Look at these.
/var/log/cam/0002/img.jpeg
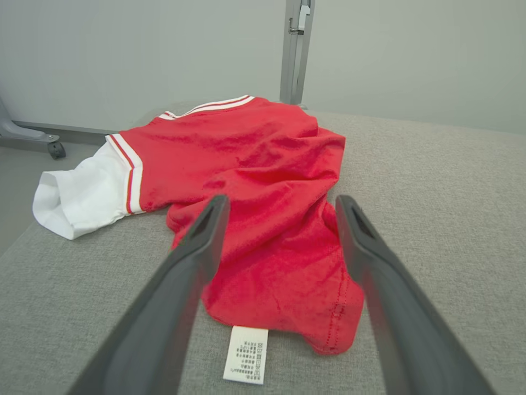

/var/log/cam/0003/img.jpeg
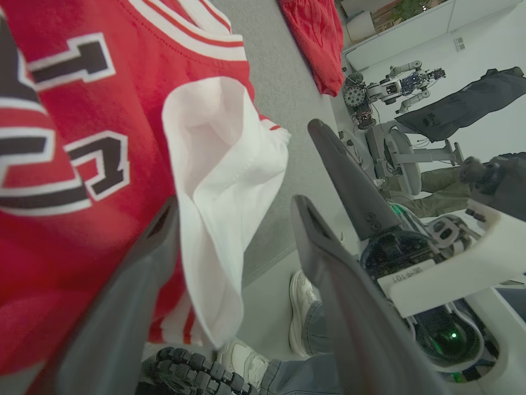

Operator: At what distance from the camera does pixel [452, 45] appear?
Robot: It's about 2714 millimeters away.
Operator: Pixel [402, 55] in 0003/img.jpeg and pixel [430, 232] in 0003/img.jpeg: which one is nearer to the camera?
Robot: That's pixel [430, 232] in 0003/img.jpeg.
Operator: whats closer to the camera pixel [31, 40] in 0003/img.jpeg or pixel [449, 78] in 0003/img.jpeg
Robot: The nearer one is pixel [31, 40] in 0003/img.jpeg.
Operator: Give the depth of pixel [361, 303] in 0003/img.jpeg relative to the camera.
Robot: The depth is 65 millimeters.
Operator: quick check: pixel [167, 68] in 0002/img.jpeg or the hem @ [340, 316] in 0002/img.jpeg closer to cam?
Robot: That's the hem @ [340, 316] in 0002/img.jpeg.
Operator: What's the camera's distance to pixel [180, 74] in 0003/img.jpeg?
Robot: Depth: 130 millimeters.
